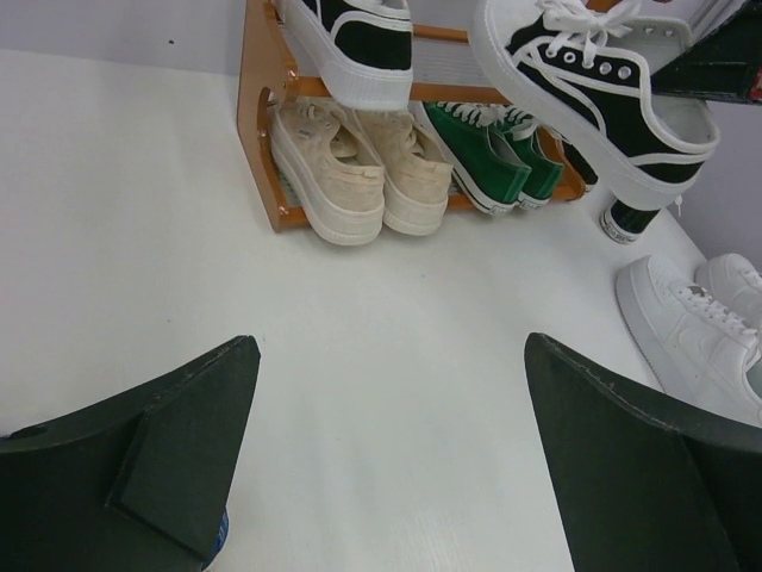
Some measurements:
Which way is the black sneaker at pixel 358,41 from the fingertips, left or right, and how far? Answer: 2.8 cm to the left
How far should the end effector advance along its axis to be level with the black sneaker at pixel 358,41? Answer: 32.3 cm
